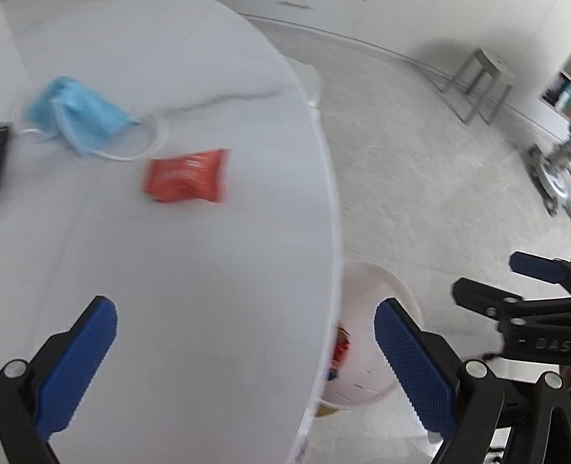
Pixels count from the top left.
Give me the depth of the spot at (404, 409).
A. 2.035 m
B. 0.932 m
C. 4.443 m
B
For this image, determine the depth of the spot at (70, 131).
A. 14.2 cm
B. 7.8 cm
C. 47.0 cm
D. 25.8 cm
D
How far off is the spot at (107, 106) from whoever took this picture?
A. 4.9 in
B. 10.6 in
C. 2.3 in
B
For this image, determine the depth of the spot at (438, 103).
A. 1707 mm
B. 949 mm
A
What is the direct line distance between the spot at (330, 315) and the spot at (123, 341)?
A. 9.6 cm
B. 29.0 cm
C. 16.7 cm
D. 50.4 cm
C
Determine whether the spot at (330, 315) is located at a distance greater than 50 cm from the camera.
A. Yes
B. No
B
